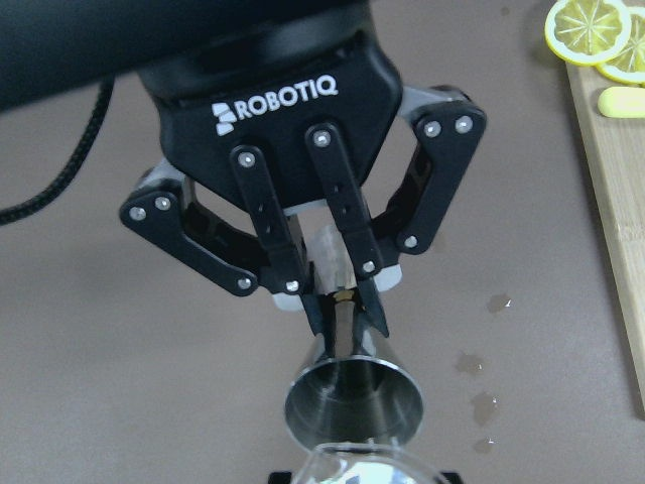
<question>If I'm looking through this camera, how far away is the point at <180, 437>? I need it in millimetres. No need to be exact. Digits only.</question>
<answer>379</answer>
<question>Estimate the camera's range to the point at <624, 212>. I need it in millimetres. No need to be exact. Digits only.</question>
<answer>340</answer>
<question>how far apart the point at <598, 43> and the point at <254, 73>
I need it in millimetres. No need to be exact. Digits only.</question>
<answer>316</answer>
